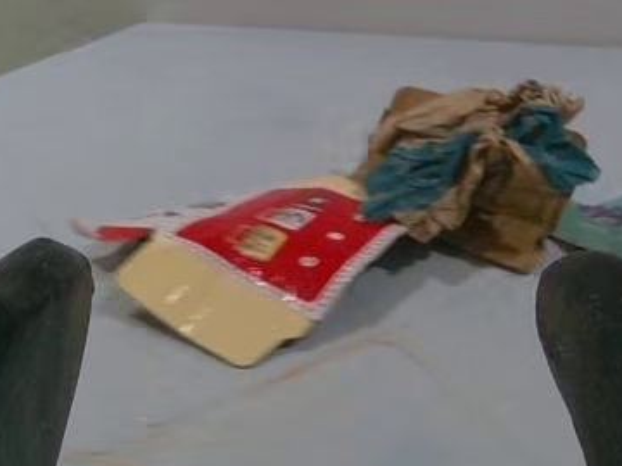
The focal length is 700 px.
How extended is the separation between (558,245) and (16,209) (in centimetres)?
27.7

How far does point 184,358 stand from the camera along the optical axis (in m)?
0.265

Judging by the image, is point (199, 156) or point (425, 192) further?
point (199, 156)

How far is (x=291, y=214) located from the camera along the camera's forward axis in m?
0.314

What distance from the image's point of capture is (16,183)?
0.393 meters

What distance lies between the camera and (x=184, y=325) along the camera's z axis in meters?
0.270

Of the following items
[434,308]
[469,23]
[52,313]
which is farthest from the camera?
[469,23]

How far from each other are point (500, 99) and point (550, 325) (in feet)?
0.843

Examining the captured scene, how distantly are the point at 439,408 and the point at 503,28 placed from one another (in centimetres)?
73.8

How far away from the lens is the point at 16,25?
92.6 centimetres

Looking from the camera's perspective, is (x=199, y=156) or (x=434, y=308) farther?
(x=199, y=156)

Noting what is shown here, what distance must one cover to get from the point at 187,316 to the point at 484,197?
152 millimetres

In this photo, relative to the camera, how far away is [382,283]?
325 millimetres

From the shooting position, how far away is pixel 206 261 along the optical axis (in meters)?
0.286

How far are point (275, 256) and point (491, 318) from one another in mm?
97

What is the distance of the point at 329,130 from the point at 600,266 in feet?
1.385

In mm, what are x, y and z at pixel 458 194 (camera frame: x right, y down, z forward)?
(66, -18, 324)

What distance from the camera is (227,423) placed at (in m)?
0.235

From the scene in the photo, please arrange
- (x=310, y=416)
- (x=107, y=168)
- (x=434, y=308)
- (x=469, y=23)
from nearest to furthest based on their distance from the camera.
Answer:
(x=310, y=416) < (x=434, y=308) < (x=107, y=168) < (x=469, y=23)

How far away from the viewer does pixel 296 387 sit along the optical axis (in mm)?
255

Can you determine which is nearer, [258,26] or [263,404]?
[263,404]

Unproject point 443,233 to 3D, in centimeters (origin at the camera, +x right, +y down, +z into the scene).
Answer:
(6.5, 0.0, 35.2)

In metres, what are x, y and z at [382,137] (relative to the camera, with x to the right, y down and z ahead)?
(0.035, -0.048, 0.352)
